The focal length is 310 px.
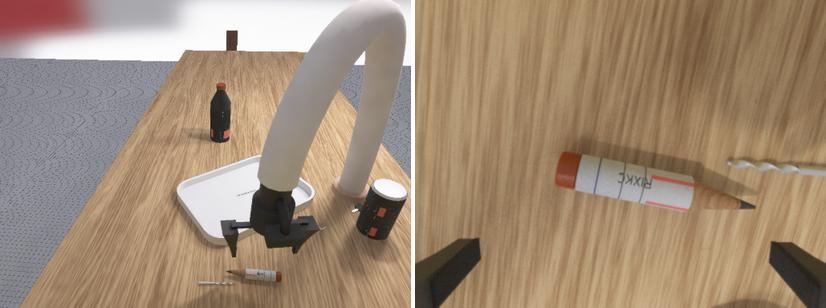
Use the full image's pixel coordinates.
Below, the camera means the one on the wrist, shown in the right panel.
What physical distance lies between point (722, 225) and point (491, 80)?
0.14m

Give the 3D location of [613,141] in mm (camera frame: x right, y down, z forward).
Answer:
(-4, -7, 161)

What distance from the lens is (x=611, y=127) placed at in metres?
0.16

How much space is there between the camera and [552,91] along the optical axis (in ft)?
0.51

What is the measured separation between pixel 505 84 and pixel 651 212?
0.336ft

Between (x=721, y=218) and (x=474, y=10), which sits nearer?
(x=474, y=10)

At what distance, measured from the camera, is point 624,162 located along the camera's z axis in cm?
16.3

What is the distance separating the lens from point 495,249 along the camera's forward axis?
0.17 m

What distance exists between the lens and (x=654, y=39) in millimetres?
151

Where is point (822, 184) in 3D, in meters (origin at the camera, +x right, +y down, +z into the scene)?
(0.109, 0.017, 0.165)

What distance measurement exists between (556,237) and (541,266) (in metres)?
0.02

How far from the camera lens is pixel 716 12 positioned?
148 millimetres

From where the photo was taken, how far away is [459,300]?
18.0cm

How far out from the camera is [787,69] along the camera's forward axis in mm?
153

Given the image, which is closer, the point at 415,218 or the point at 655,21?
the point at 655,21

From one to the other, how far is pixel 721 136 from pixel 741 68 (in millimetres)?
36
